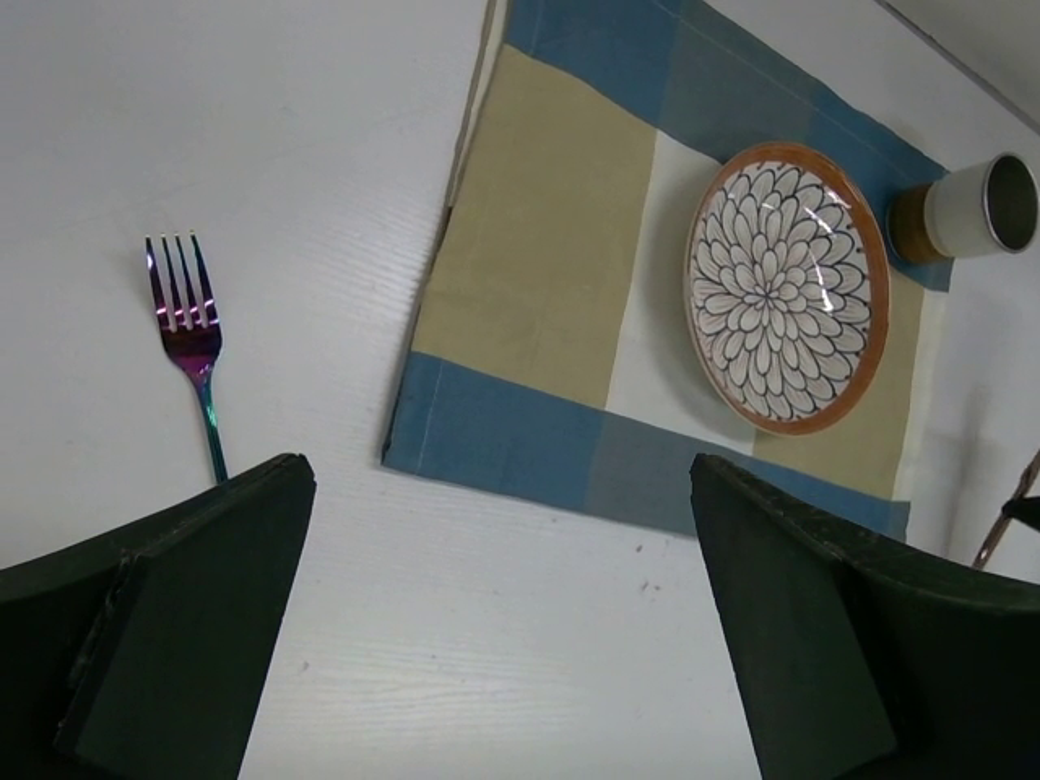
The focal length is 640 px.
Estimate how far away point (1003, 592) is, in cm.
6.7
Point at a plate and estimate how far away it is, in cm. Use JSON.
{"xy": [785, 255], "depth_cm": 47.8}
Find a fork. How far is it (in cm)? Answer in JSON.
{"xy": [192, 340], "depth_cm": 30.5}
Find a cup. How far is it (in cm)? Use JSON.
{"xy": [977, 212], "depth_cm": 47.4}
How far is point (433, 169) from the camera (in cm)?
36.1
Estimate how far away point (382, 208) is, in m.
0.349
